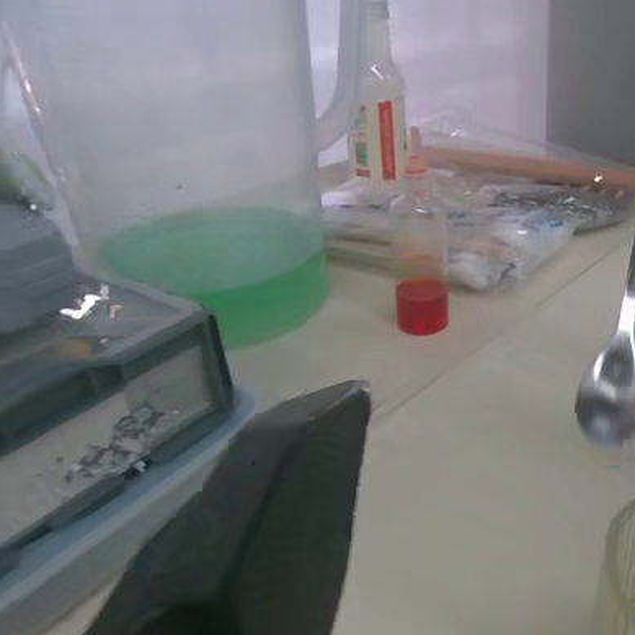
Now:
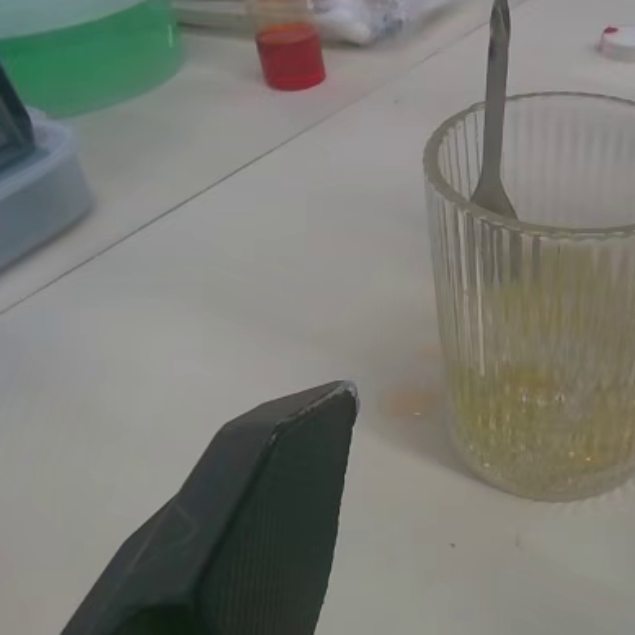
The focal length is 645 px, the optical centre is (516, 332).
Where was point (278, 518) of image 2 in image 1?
on the gripper
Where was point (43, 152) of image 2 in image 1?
[237, 417]
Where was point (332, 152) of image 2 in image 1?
[457, 406]
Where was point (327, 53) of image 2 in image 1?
[450, 299]
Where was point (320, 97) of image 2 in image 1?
[444, 341]
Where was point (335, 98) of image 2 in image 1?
[458, 343]
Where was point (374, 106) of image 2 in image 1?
[491, 358]
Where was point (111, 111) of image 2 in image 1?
[270, 342]
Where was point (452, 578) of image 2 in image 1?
out of view
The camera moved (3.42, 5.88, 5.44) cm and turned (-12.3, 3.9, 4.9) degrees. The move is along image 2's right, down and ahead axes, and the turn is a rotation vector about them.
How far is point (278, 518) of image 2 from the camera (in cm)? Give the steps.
In image 1: it moves with the camera, so can't triangulate
Estimated depth: about 7.0 cm
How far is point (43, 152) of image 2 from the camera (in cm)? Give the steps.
In image 1: (237, 417)
Lens distortion: too large to triangulate
Estimated depth: about 26.6 cm
